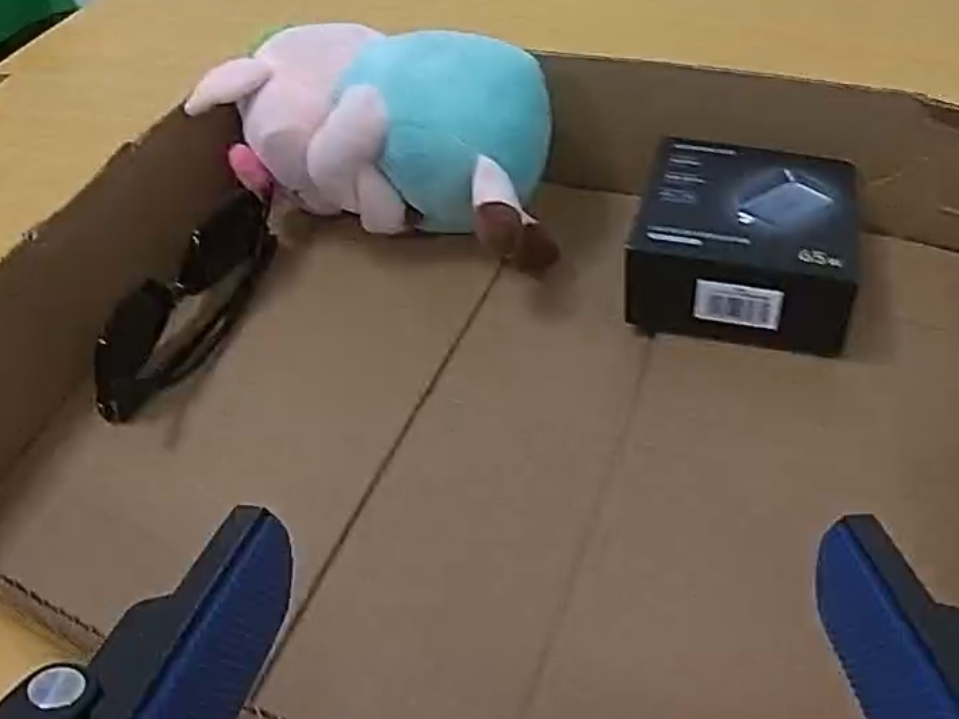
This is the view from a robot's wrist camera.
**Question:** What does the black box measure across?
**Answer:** Something like 10.0 centimetres.

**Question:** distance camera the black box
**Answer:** Maybe 35.4 centimetres.

